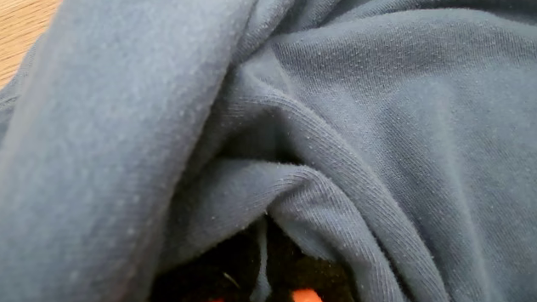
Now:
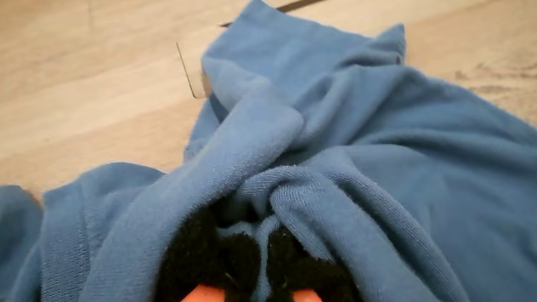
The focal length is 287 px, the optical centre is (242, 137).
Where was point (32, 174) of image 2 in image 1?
out of view
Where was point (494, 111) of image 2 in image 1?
out of view
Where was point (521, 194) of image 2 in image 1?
out of view
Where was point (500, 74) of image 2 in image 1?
out of view
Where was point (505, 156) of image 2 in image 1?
out of view
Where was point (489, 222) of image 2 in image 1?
out of view
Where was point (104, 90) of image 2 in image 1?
out of view
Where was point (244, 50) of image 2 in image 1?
out of view
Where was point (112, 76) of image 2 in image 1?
out of view
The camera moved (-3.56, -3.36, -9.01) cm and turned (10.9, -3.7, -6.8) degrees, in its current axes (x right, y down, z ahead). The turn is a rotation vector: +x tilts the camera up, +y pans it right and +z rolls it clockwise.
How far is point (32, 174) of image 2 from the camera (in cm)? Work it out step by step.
Same point in image 1: out of view, so can't triangulate
Depth by eye ~ 22.6 cm
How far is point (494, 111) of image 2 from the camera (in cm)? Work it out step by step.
Same point in image 1: out of view, so can't triangulate
Depth by eye ~ 20.2 cm
